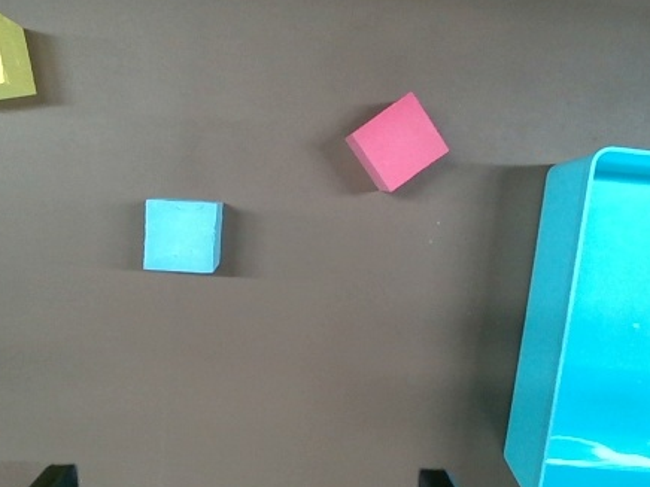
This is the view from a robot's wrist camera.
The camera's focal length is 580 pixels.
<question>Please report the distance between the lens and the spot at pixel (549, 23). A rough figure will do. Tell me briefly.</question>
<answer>546 mm from the camera.</answer>
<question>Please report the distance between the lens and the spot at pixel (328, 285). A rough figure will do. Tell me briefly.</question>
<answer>It's roughly 558 mm from the lens.</answer>
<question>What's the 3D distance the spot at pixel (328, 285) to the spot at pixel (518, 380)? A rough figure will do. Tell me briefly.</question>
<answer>Approximately 207 mm.</answer>
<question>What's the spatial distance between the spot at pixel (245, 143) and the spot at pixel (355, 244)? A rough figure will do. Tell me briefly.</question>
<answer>The distance is about 141 mm.</answer>
